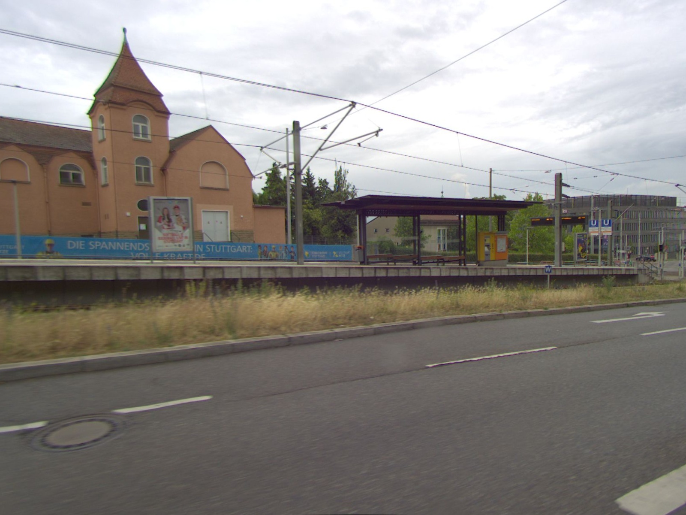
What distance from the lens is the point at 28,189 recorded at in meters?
36.0

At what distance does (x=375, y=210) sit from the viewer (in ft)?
64.9

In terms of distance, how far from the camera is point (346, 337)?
8012mm

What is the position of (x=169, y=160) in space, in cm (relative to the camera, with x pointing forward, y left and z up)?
(3963, 1592, 859)

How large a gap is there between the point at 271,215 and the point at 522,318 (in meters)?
40.6

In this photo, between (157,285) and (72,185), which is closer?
(157,285)

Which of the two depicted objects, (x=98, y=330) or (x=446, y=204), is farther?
(x=446, y=204)

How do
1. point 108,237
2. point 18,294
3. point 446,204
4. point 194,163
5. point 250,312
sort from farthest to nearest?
point 194,163 > point 108,237 > point 446,204 > point 18,294 > point 250,312

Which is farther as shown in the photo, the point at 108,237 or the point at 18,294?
the point at 108,237

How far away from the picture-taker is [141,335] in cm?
686

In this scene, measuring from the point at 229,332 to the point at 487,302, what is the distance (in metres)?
7.66

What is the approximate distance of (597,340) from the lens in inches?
302

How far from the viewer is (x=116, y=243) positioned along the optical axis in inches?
1228

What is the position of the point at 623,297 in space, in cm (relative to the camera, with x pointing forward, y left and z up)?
(1468, -1002, -138)

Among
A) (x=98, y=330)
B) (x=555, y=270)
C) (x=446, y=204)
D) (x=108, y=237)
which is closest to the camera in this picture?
(x=98, y=330)

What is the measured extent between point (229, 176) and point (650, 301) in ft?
126

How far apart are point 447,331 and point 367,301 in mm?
2148

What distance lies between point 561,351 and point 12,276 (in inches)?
500

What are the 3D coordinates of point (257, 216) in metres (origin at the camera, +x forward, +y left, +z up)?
(47.15, 9.37, 4.37)

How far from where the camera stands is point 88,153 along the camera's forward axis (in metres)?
40.0

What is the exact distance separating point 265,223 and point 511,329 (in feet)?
135

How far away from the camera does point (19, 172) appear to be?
35.8 meters

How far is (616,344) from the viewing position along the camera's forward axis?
7458 millimetres
